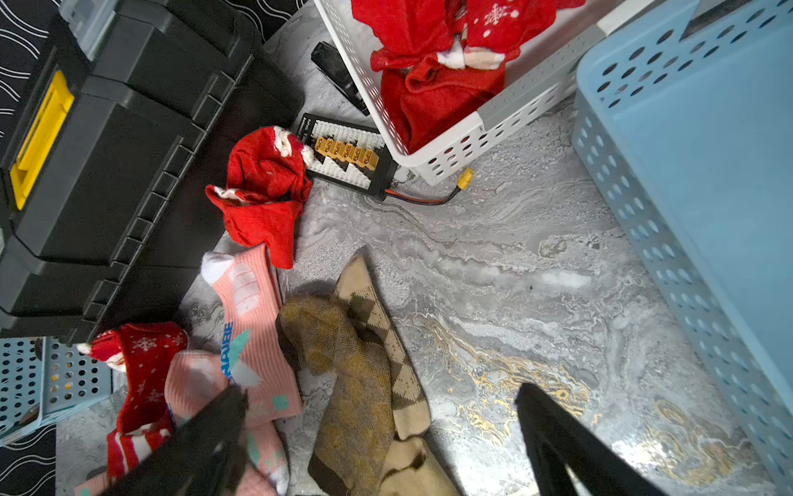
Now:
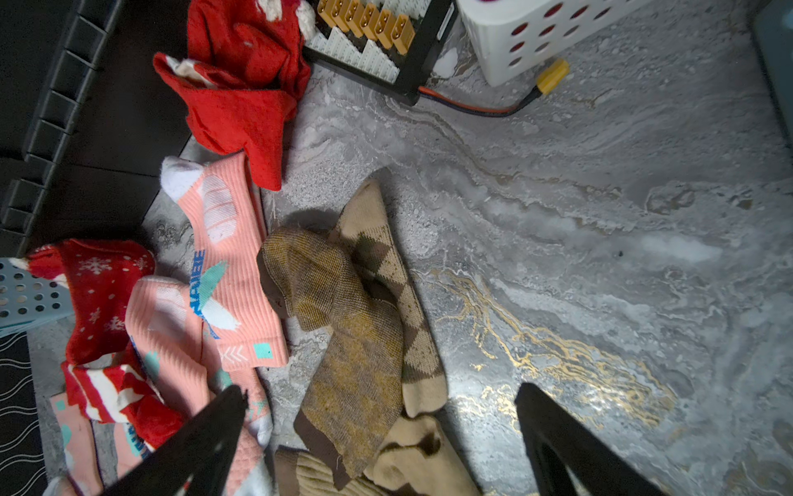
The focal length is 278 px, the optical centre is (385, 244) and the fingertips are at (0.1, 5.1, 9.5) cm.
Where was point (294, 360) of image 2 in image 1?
[306, 409]
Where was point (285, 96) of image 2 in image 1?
[295, 203]
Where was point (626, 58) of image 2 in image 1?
[509, 163]
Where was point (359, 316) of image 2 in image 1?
[355, 356]
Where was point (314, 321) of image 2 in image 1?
[321, 366]
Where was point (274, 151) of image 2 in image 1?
[287, 241]
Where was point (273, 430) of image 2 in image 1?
[290, 481]
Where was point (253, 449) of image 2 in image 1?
out of view
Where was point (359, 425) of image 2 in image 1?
[362, 455]
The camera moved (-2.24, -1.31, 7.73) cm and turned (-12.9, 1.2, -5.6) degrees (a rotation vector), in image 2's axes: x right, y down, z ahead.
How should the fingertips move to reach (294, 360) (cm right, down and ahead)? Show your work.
In image 1: (306, 409)
Lens distortion: small, but non-square pixels can throw off triangulation
Depth by eye ≈ 26.2 cm
Right of the camera ≈ -8.6 cm
Down from the camera ≈ 10.2 cm
From the fingertips = (right, down, depth) - fingertips = (-8.6, 10.2, 26.2) - (0.1, 5.1, 9.5) = (-8.7, 5.1, 16.7) cm
If I closed now, would that point be between the fingertips? no
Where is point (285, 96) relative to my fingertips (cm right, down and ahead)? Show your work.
In image 1: (295, 203)
Lens distortion: small, but non-square pixels can throw off triangulation
Depth by eye ≈ 21.8 cm
Right of the camera ≈ -7.9 cm
Down from the camera ≈ -10.8 cm
From the fingertips = (right, down, depth) - fingertips = (-7.9, -10.8, 21.8) - (0.1, 5.1, 9.5) = (-8.0, -15.9, 12.3) cm
If I closed now, would that point be between the fingertips? no
